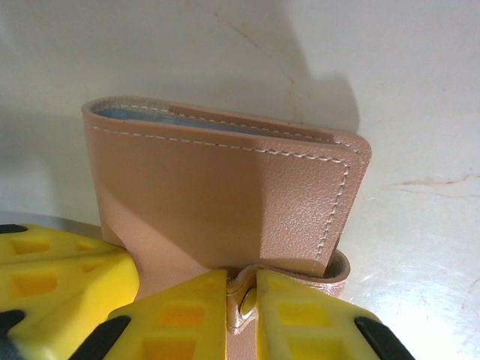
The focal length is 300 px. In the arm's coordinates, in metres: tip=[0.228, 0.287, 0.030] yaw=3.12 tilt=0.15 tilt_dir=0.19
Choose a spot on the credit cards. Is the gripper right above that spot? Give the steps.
Credit cards: at (131, 112)
Where the gripper would land: (242, 285)
Offset right in the picture ≈ -0.034 m
Offset up in the picture ≈ 0.051 m
Picture right, in the arm's axes = (cos(yaw), sin(yaw)) = (cos(3.12), sin(3.12)) = (-1.000, 0.022)
Picture up, in the arm's axes = (-sin(yaw), cos(yaw)) = (-0.022, -1.000)
Move = offset right × picture right + offset up × picture up = -0.034 × (-1.000, 0.022) + 0.051 × (-0.022, -1.000) = (0.033, -0.052) m
New position = tip + move = (0.228, 0.287) + (0.033, -0.052) = (0.261, 0.235) m
Distance to move = √(0.033² + (-0.052)²) = 0.062 m
Lined up (within 0.02 m)? 0.062 ≥ 0.02, so no
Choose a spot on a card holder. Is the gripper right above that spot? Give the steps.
Card holder: at (225, 187)
Where the gripper would land: (242, 285)
Offset right in the picture ≈ -0.005 m
Offset up in the picture ≈ 0.036 m
Picture right, in the arm's axes = (cos(yaw), sin(yaw)) = (cos(3.12), sin(3.12)) = (-1.000, 0.022)
Picture up, in the arm's axes = (-sin(yaw), cos(yaw)) = (-0.022, -1.000)
Move = offset right × picture right + offset up × picture up = -0.005 × (-1.000, 0.022) + 0.036 × (-0.022, -1.000) = (0.004, -0.036) m
New position = tip + move = (0.228, 0.287) + (0.004, -0.036) = (0.232, 0.251) m
Distance to move = √(0.004² + (-0.036)²) = 0.036 m
Lined up (within 0.02 m)? 0.036 ≥ 0.02, so no
